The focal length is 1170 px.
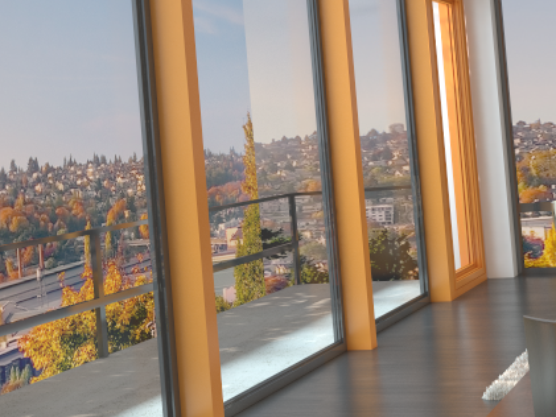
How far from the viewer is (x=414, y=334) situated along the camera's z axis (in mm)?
7919

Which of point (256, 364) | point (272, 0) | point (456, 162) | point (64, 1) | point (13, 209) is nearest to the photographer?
point (13, 209)

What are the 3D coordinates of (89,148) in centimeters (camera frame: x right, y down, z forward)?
(-79, -26, 497)

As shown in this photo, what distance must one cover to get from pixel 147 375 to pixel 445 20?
5720 mm

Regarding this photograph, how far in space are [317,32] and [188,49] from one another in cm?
215

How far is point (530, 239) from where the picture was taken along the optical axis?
10519mm

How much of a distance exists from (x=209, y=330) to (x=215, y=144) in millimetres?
1067

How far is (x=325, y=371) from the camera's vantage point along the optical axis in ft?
22.8

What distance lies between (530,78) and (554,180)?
3.07ft

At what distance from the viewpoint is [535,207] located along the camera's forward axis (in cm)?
1045

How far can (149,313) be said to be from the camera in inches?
212

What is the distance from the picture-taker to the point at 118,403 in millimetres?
5103

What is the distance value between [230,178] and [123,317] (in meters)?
1.28

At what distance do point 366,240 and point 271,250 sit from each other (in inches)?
42.6

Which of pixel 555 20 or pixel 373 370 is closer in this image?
pixel 373 370

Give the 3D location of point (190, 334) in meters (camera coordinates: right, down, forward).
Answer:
(-0.40, 0.57, 5.49)

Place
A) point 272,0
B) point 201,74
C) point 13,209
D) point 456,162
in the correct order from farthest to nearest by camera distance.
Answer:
point 456,162
point 272,0
point 201,74
point 13,209

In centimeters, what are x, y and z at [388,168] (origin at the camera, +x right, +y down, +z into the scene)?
(82, -30, 867)

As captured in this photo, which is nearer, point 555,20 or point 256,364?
point 256,364

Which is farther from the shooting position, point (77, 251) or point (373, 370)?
point (373, 370)

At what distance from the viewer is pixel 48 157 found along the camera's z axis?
4.70 m

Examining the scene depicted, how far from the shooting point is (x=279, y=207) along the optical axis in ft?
22.2

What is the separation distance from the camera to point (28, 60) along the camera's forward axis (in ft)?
15.1
